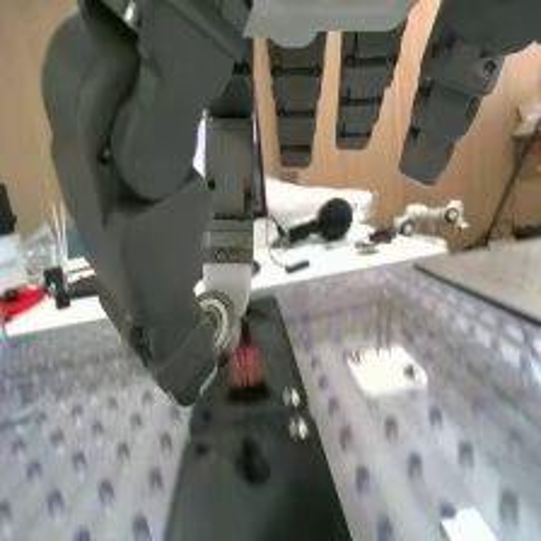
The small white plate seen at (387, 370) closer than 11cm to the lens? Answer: Nope.
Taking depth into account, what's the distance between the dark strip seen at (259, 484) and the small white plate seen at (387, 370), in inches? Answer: Roughly 4.0in in a straight line.
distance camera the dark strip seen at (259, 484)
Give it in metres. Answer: Close to 0.141m.
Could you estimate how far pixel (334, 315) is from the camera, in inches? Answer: Close to 12.5in.
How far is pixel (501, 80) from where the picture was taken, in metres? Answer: It's 2.722m away.
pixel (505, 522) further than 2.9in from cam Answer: Yep.
